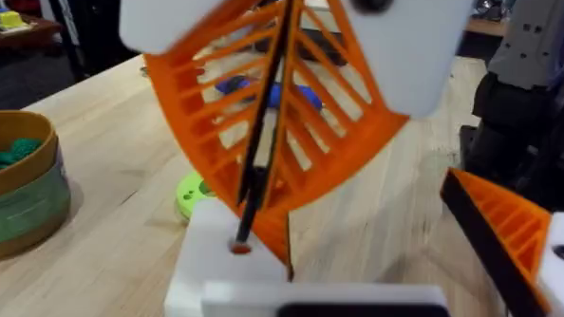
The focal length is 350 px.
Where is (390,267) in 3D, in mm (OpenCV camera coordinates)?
(108, 108, 342)

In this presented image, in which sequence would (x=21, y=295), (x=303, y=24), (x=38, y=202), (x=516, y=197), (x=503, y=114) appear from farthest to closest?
(x=303, y=24), (x=503, y=114), (x=38, y=202), (x=21, y=295), (x=516, y=197)

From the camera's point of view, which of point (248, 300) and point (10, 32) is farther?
point (10, 32)

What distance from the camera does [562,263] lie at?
13.3 cm

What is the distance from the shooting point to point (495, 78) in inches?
15.65

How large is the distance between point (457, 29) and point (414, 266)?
29.9 cm

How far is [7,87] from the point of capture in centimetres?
274.8

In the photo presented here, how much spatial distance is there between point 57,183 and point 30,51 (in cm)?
397.1

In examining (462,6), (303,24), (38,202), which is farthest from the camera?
(303,24)

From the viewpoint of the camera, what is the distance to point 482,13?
5.214 ft

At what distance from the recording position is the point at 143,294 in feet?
1.02

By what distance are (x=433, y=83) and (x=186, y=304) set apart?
4.07 inches

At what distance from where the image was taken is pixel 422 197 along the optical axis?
42.7cm

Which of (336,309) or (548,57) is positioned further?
(548,57)

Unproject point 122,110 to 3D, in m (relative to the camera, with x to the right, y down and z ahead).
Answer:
(-0.272, -0.082, 0.592)

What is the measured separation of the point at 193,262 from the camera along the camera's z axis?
0.11 m

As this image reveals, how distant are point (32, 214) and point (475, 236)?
372 mm

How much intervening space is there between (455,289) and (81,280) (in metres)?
0.35

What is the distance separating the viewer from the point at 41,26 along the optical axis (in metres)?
1.33

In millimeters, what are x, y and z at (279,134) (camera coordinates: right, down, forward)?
(-1, -8, 119)

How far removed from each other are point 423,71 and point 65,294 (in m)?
0.34

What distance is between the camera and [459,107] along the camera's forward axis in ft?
2.07

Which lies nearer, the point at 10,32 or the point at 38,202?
the point at 38,202
